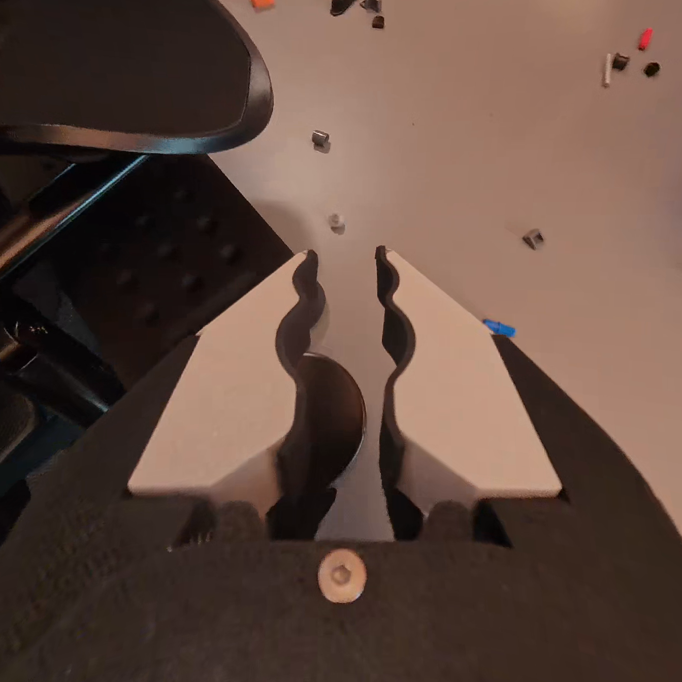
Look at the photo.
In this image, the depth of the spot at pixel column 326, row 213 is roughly 219 mm.
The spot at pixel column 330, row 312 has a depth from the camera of 207 mm.
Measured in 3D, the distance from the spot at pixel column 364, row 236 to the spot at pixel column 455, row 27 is 162 mm.
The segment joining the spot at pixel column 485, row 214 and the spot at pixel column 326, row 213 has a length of 86 mm.
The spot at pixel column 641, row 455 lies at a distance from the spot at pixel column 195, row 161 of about 257 mm.
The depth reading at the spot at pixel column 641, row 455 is 184 mm.
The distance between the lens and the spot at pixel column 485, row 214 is 213 mm.
